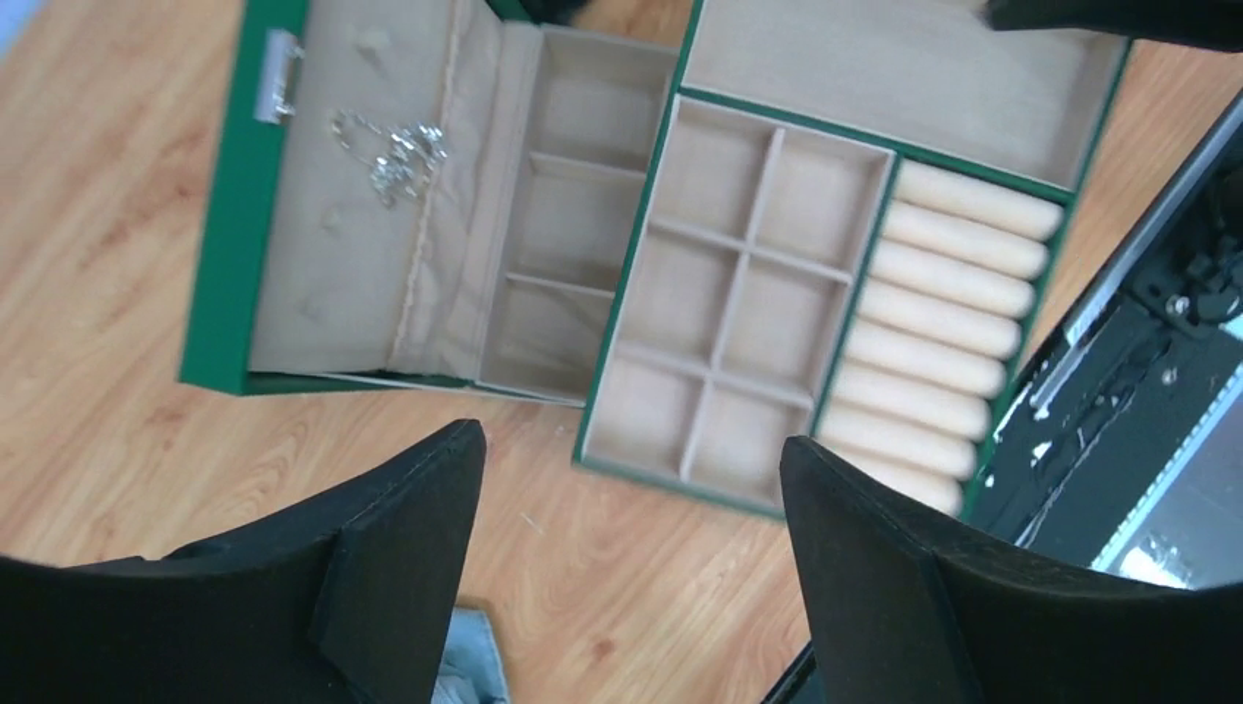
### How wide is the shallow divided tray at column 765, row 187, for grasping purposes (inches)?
3.4 in

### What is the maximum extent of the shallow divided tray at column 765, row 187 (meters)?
0.145 m

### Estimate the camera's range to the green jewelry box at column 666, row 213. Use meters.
0.249 m

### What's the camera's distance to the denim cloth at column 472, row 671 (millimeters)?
431 mm

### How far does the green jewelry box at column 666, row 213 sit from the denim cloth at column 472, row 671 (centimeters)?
34.9 cm

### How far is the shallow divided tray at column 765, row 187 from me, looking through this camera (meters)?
0.240 m

